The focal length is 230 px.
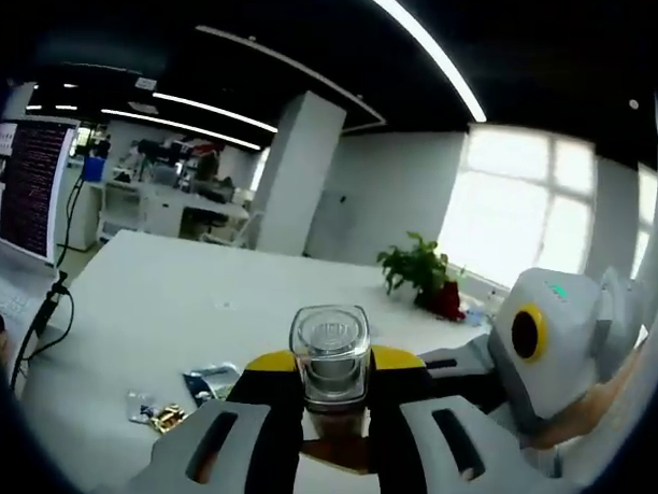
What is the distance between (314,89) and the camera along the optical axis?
2767mm

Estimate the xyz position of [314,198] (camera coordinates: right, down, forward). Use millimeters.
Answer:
(-212, -700, 3251)

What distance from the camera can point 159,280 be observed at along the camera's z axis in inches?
21.72

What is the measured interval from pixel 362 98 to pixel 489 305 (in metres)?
2.994

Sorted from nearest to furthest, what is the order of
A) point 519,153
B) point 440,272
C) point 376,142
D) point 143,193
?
point 440,272
point 143,193
point 519,153
point 376,142

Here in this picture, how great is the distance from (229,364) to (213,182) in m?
3.825

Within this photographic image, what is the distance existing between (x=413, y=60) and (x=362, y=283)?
7.923ft

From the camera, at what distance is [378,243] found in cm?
308.0

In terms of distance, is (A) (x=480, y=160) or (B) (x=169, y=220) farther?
(A) (x=480, y=160)

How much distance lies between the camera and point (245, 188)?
4.913 m

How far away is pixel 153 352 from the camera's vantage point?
304mm

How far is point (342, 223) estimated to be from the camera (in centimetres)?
365.7

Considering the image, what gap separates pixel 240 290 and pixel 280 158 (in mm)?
2501

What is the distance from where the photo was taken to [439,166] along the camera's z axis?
8.292 ft

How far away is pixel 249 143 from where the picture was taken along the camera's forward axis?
491.7 cm

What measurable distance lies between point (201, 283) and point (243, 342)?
301mm

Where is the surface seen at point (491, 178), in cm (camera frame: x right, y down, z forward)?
(186.0, -78.0, 203.1)

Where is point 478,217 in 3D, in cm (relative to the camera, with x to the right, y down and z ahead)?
(167.7, -31.9, 213.9)

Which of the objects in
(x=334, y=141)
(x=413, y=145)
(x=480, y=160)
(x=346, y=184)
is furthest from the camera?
(x=346, y=184)

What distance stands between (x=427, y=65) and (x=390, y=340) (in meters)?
2.679

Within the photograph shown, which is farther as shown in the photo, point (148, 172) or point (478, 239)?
point (148, 172)

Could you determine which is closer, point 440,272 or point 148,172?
point 440,272

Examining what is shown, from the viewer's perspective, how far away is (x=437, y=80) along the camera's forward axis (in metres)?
1.920
